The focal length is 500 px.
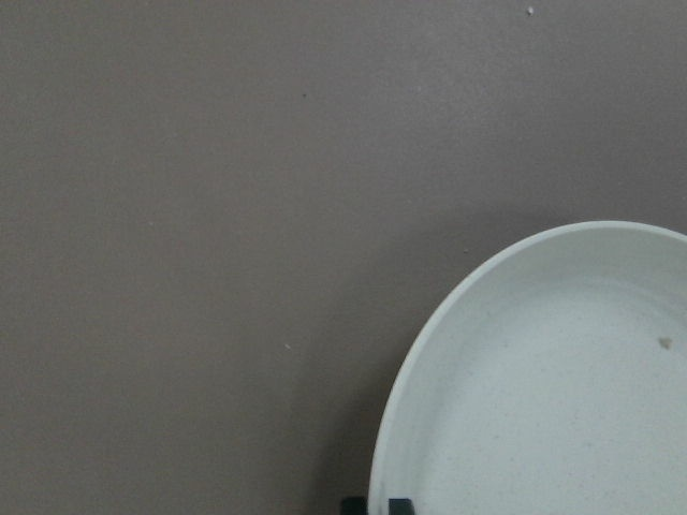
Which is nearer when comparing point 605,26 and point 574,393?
point 574,393

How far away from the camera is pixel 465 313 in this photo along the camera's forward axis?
172 millimetres

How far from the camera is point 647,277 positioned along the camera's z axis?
7.53 inches

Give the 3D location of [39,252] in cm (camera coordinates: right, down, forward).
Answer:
(-10.1, -0.3, 16.5)

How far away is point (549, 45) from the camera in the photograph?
0.760 ft

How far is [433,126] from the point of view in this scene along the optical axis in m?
0.209

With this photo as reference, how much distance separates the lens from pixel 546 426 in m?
0.185

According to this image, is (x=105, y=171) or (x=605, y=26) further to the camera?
(x=605, y=26)

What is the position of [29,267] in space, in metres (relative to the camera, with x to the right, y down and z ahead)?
(-0.103, 0.002, 0.163)

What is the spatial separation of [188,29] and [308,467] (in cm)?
16.9

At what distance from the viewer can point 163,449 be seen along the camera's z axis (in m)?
0.161

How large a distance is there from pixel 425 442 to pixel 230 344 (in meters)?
0.074

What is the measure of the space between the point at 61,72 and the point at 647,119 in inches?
9.91

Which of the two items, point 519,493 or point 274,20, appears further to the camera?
point 274,20

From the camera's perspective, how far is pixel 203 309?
172mm

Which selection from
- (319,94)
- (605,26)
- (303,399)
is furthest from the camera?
(605,26)

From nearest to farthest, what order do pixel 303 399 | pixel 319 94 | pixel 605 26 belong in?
1. pixel 303 399
2. pixel 319 94
3. pixel 605 26

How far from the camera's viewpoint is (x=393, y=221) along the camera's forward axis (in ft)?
0.641

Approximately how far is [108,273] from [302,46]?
0.116 m

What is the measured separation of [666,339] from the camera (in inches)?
7.89

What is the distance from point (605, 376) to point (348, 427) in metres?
0.103

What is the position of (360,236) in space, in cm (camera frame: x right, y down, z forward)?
(0.6, -0.9, 19.1)

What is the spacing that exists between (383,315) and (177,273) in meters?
0.075
